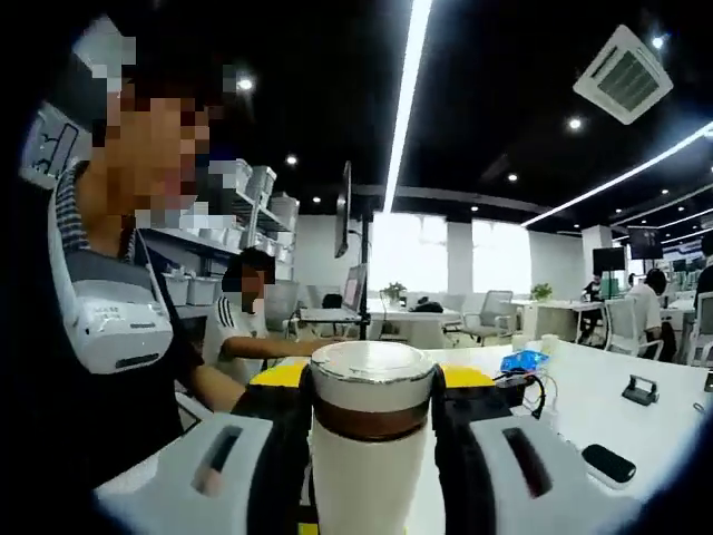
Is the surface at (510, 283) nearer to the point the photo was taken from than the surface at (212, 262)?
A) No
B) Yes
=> A
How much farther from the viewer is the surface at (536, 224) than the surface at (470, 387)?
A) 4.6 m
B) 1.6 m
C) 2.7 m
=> A
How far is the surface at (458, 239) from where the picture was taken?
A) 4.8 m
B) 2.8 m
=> A
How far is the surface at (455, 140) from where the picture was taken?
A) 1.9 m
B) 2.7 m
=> B
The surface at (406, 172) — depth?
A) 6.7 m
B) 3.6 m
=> B
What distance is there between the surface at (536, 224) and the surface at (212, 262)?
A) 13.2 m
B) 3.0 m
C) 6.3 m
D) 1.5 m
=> C
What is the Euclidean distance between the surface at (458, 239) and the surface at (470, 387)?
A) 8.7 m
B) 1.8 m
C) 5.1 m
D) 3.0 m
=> C
